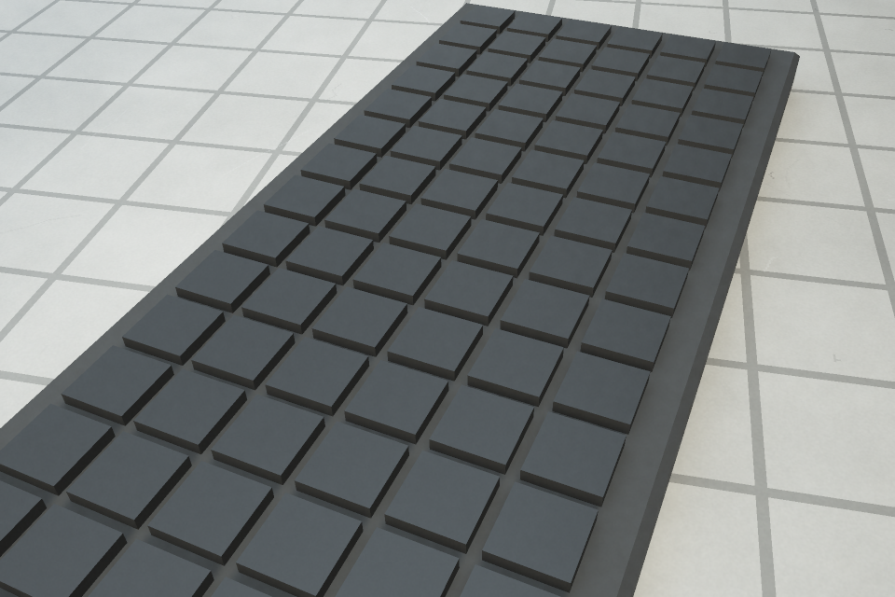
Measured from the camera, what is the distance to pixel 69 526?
155 millimetres

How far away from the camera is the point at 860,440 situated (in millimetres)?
188

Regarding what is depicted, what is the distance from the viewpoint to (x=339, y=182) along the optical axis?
242mm

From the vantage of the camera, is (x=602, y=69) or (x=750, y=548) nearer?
(x=750, y=548)

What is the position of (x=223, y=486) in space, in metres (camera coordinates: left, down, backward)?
(0.042, 0.035, -0.161)

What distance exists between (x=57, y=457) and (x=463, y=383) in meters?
0.08

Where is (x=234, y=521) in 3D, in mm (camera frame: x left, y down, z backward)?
(38, 40, -155)

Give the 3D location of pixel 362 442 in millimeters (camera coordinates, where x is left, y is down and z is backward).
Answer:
(17, 28, -168)

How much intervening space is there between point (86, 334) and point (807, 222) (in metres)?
0.20

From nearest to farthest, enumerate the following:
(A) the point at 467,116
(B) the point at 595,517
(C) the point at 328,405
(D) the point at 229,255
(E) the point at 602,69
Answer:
(B) the point at 595,517 < (C) the point at 328,405 < (D) the point at 229,255 < (A) the point at 467,116 < (E) the point at 602,69

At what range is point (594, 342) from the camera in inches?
7.42

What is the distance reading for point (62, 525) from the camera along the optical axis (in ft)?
0.51

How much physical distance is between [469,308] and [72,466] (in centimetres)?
8.9

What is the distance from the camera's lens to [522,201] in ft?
0.76

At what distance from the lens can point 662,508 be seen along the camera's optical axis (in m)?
0.17

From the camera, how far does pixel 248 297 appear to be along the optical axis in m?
0.21

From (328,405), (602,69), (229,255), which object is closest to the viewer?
(328,405)

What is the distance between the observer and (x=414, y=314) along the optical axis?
19.7 centimetres

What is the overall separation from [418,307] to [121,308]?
8.2 centimetres

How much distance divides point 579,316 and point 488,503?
5.5 centimetres

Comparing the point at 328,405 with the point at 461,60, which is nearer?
the point at 328,405

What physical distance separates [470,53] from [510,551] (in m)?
0.20

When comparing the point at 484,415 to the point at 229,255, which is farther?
the point at 229,255
